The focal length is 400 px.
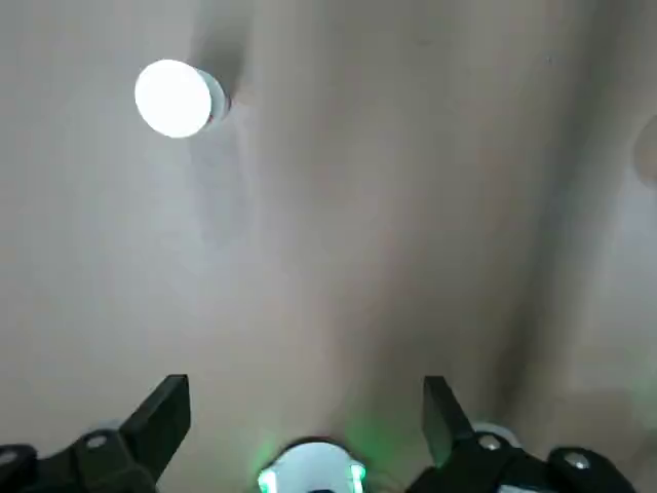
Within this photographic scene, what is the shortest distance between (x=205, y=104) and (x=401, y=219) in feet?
1.10

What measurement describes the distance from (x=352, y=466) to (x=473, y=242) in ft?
1.47

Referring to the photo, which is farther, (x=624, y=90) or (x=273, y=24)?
(x=624, y=90)

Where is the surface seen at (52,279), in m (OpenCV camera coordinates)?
(-0.374, 0.037, 0.532)

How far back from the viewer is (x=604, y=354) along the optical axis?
0.74m

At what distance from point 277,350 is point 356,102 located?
38.4 cm

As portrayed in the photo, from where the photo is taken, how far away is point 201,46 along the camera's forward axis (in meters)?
0.46

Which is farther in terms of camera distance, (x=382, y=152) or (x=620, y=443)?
(x=620, y=443)

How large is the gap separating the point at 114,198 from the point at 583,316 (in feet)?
2.53

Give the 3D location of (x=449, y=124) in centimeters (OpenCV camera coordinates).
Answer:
(16.2, -17.4, 54.2)

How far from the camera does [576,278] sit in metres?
0.67

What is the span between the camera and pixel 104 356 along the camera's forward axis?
0.58m

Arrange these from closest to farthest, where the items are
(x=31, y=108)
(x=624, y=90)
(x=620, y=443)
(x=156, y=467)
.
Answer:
(x=156, y=467)
(x=31, y=108)
(x=624, y=90)
(x=620, y=443)

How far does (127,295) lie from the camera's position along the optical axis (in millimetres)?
557

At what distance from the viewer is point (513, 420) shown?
76.2 centimetres

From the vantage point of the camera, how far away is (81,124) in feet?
1.55

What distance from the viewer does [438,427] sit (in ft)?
0.41
